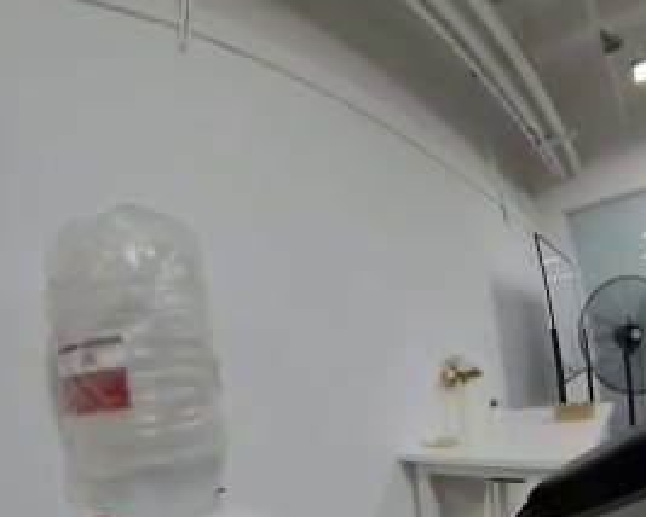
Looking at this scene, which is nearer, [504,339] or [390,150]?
[390,150]

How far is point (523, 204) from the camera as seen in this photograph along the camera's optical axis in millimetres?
3372

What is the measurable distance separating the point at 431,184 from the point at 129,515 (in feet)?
6.111

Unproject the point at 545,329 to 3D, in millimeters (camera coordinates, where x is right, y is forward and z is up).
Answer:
(1904, 2853, -519)

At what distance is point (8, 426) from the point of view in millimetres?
449

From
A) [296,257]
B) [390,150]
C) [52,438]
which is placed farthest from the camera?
[390,150]

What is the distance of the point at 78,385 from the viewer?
413 mm

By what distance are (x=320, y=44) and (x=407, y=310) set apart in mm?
1207

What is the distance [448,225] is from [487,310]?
1.744 ft

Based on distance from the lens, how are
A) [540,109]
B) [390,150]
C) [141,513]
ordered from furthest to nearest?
[540,109], [390,150], [141,513]

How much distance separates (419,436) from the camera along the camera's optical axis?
1208mm

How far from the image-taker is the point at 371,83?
1.794 meters

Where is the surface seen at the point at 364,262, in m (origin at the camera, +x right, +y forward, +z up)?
(0.141, 1.273, -0.010)

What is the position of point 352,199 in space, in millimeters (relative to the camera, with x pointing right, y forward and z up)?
(103, 1341, 213)

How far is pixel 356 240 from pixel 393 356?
422 mm

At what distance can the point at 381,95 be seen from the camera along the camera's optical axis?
182.2cm

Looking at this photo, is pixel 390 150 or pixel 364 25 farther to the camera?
pixel 364 25

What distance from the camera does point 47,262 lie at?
0.463 m

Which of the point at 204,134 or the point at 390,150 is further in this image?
the point at 390,150

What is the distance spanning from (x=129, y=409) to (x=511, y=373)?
86.55 inches

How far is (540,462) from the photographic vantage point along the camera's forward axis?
805mm

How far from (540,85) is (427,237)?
157.2cm

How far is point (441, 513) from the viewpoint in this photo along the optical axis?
1168 mm
